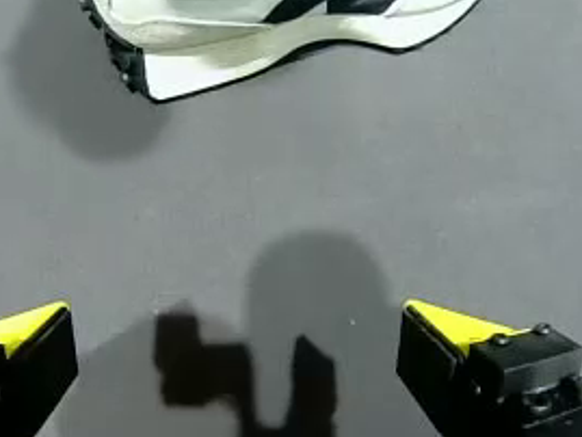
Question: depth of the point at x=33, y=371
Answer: approx. 8.3 cm

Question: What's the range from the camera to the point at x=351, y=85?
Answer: approx. 26.5 cm

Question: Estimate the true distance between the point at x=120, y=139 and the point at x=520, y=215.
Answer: approx. 24.0 cm

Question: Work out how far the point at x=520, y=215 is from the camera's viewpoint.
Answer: approx. 25.6 cm

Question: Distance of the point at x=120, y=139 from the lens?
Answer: approx. 24.2 cm

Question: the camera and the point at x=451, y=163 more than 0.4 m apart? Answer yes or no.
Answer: no

